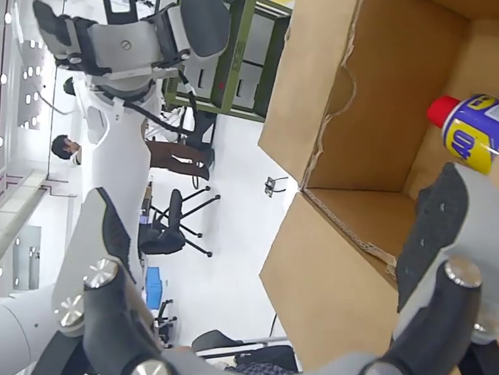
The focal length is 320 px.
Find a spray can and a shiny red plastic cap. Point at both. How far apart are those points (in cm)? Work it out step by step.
Spray can: at (473, 125), depth ≈ 27.2 cm
Shiny red plastic cap: at (439, 110), depth ≈ 31.7 cm
Difference across the image ≈ 2.3 cm
Depth difference = 31.7 - 27.2 = 4.5 cm
Total distance = √(difference across the image² + depth difference²) = √(2.3² + 4.5²) = 5.1 cm
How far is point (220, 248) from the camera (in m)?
2.895
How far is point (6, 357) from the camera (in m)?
0.365
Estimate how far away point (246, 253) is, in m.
2.438
